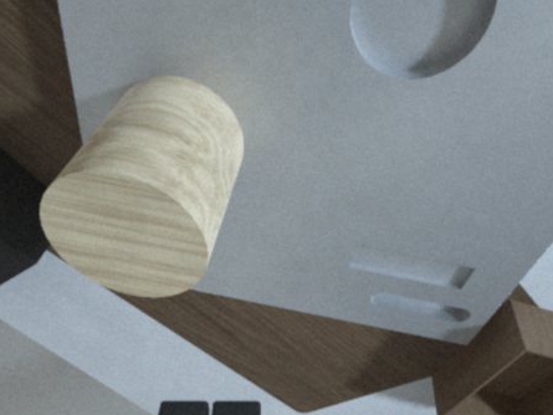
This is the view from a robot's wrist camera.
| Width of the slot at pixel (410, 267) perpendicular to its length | 1.6 centimeters |
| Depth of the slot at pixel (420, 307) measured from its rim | 0.7 centimeters |
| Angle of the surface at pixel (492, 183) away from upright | 90° |
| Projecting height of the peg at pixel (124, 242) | 6.4 centimeters |
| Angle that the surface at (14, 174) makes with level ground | 90° |
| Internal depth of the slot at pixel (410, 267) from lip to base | 0.4 centimeters |
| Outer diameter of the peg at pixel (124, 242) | 5.5 centimeters |
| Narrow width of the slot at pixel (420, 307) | 1.2 centimeters |
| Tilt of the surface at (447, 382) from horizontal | 90° |
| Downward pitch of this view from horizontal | 51° |
